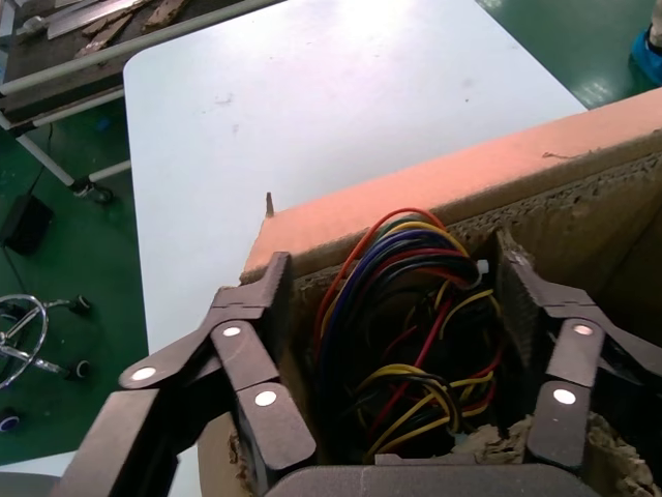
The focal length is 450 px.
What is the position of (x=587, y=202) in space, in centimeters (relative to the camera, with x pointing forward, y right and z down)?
(18.3, 10.9, -2.0)

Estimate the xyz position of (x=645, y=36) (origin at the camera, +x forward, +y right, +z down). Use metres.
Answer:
(1.474, 1.091, -0.734)

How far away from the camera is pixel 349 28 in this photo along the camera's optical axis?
73.7 centimetres

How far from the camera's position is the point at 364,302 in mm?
168

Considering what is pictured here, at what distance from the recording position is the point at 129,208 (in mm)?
1757

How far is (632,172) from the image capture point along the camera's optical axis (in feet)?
0.587

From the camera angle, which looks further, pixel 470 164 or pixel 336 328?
pixel 470 164

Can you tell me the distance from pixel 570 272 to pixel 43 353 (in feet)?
5.491

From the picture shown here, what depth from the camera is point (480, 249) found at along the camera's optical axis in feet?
0.606

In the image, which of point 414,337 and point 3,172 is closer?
point 414,337

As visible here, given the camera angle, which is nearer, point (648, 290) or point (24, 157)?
point (648, 290)

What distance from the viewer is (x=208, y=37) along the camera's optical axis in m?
0.811

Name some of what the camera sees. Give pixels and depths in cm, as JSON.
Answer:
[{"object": "white table", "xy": [318, 114], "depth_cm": 64.7}]

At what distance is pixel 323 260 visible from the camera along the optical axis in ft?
0.602

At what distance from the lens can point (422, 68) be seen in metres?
0.654

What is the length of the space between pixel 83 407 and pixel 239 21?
3.867 ft

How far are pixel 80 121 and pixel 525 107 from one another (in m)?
2.017

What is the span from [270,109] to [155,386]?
2.051 ft
